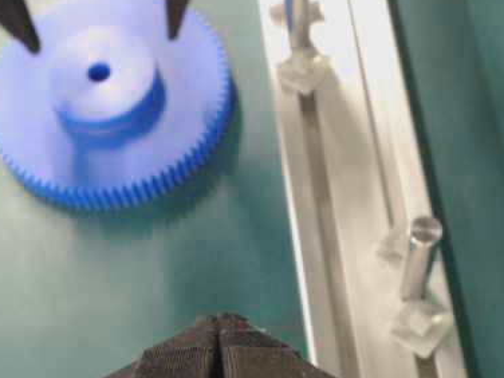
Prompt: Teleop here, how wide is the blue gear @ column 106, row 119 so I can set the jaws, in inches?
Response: Approximately 4.7 in.

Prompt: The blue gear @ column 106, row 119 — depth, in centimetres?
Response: Approximately 40.4 cm.

